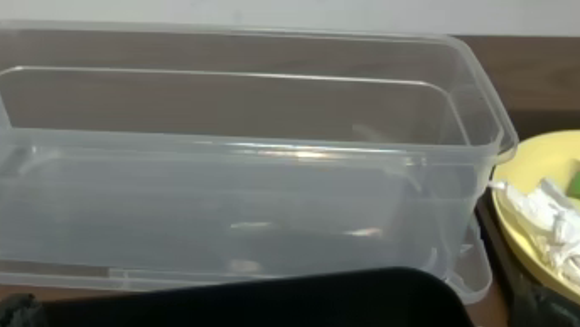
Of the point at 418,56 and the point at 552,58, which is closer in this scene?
the point at 418,56

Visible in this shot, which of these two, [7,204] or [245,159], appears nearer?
[245,159]

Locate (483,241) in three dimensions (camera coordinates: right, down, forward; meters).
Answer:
(0.113, 0.046, 0.328)

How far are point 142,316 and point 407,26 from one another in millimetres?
455

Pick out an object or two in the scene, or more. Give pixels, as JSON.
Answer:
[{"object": "clear tub", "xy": [187, 150]}]

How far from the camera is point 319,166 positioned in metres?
0.26

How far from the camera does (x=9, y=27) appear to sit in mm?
353

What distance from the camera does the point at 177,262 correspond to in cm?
30.7

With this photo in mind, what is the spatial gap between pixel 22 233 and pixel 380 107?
23.6cm

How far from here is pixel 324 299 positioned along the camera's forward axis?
0.27m

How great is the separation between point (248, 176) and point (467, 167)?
0.10m

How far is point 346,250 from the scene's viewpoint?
295 mm

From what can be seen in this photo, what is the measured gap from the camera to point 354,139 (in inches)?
15.41

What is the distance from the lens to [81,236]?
11.80 inches

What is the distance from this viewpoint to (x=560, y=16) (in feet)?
1.95

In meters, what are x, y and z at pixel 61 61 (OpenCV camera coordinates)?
(-0.158, -0.071, 0.370)

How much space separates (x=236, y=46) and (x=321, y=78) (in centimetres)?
6.1
